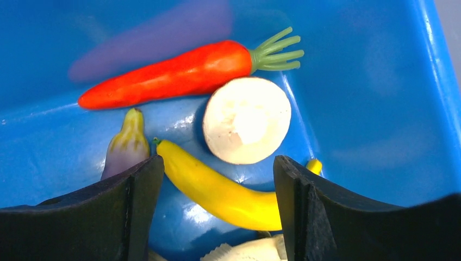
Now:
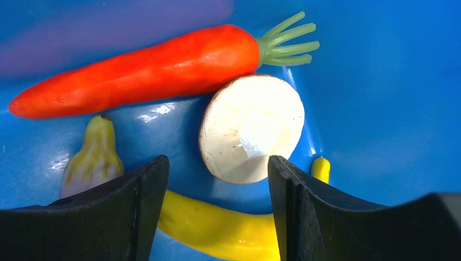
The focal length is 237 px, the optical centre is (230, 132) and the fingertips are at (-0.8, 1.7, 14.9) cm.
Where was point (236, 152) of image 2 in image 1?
[232, 137]
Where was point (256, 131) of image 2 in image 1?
[248, 121]
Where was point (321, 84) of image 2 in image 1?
[310, 85]
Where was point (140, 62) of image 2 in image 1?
[161, 70]
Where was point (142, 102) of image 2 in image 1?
[163, 98]
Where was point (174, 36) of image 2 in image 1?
[187, 50]
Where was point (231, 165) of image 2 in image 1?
[228, 147]
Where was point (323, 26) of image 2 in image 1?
[310, 37]
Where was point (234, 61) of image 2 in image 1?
[230, 67]
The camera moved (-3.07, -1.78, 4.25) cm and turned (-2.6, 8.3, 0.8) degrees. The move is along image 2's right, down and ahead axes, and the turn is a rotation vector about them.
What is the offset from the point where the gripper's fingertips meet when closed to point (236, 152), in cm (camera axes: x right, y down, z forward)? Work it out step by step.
Match in image 1: (232, 137)
Lens distortion: small
With the camera's turn undone = (232, 137) rotated by (2.6, -8.3, -0.8) degrees = (197, 126)
Parallax in x = 197 - 236 = -39 px
Pixels from centre = 197 - 230 = -33 px
Depth = (focal length * move right - pixels from centre * move ahead) / parallax = (237 * (-3.07) - (-33) * 4.25) / (-39) = (-727.59 - (-140.25)) / (-39) = -587.34 / (-39) = 15.1 cm
Right of the camera = (x - centre x) * depth / focal length = (236 - 230) * 15.1 / 237 = 0.4 cm
Down from the camera = (y - centre y) * depth / focal length = (152 - 132) * 15.1 / 237 = 1.3 cm
From the fingertips = (right, down, depth) - fingertips = (0.4, 1.3, 15.1) - (-0.8, 1.7, 14.9) = (1.2, -0.4, 0.2) cm
Between the fingers? yes
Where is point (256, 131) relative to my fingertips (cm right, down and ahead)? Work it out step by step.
Match in image 1: (248, 121)
Lens distortion: small
With the camera's turn undone = (248, 121) rotated by (2.6, -8.3, -0.8) degrees = (213, 110)
Parallax in x = 213 - 256 = -43 px
Pixels from centre = 213 - 230 = -17 px
Depth = (focal length * move right - pixels from centre * move ahead) / parallax = (237 * (-3.07) - (-17) * 4.25) / (-43) = (-727.59 - (-72.25)) / (-43) = -655.34 / (-43) = 15.2 cm
Right of the camera = (x - centre x) * depth / focal length = (256 - 230) * 15.2 / 237 = 1.7 cm
Down from the camera = (y - centre y) * depth / focal length = (131 - 132) * 15.2 / 237 = -0.1 cm
From the fingertips = (right, down, depth) - fingertips = (1.7, -0.1, 15.2) - (-0.8, 1.7, 14.9) = (2.5, -1.8, 0.3) cm
Between the fingers? no
